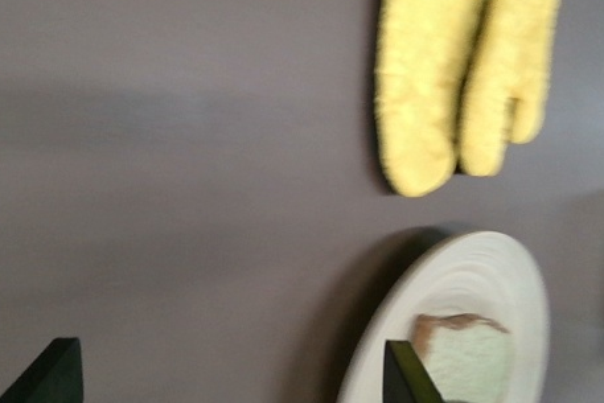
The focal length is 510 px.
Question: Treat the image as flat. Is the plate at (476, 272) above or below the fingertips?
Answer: above

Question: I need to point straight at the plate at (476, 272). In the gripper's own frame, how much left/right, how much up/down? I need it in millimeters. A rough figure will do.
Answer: right 198, down 49

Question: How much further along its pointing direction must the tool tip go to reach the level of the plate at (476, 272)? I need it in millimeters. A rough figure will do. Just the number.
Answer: 287

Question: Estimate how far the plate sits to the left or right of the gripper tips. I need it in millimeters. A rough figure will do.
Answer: right 198

